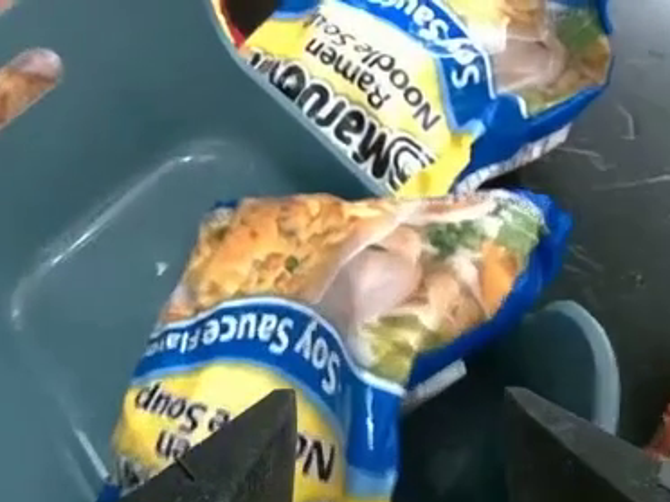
[request] Should you shift left or right to be lined up with the blue-and-yellow packet at <323, 342>?
[reply] left
[request] What is the current distance between the fingertips and the blue tray at <20, 270>? (Unit: mm)
[reply] approx. 185 mm
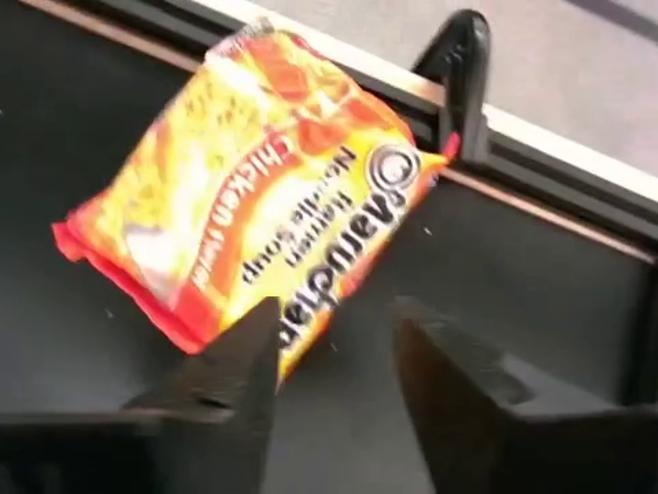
[request] Should you shift left or right to be lined up with the orange packet at <246, 227>?
[reply] left
